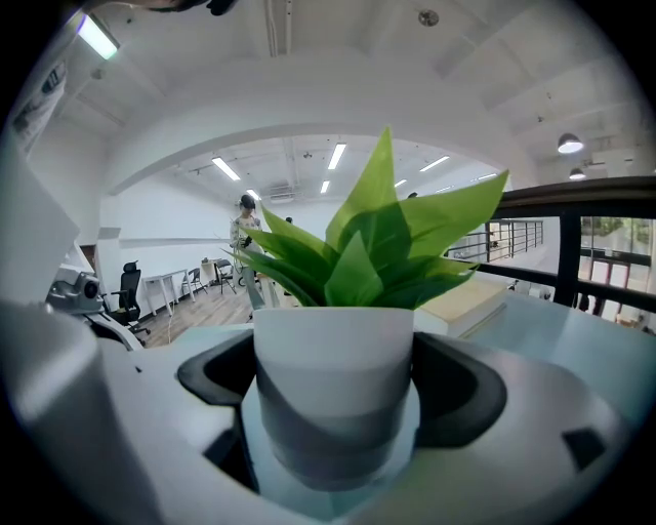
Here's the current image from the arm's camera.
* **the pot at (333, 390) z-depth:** 53 millimeters
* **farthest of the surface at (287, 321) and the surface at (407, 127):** the surface at (407, 127)
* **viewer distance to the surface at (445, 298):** 224 millimeters
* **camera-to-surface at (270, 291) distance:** 1029 millimeters
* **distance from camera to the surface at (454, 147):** 1725 millimeters
